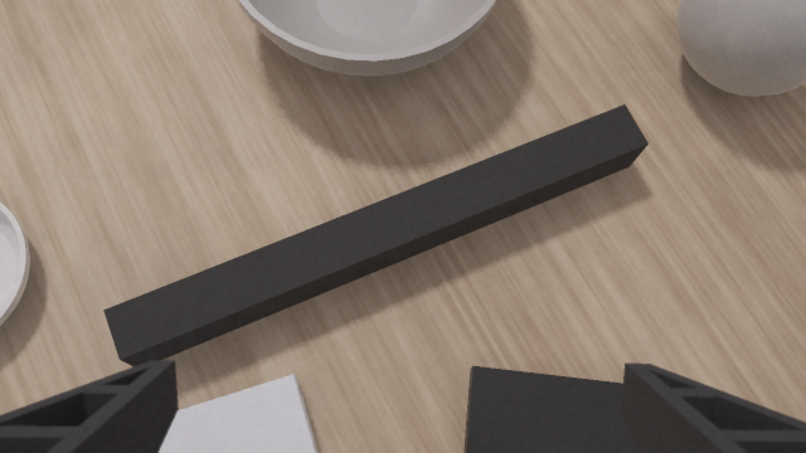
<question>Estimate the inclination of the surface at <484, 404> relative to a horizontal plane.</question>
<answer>approx. 0°</answer>
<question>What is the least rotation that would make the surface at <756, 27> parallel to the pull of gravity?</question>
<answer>approx. 39°</answer>
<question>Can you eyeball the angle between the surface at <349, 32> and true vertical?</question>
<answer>approx. 89°</answer>
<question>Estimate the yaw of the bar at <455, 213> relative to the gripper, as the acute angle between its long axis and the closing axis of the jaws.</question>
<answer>approx. 24°</answer>
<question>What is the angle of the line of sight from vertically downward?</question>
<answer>approx. 19°</answer>
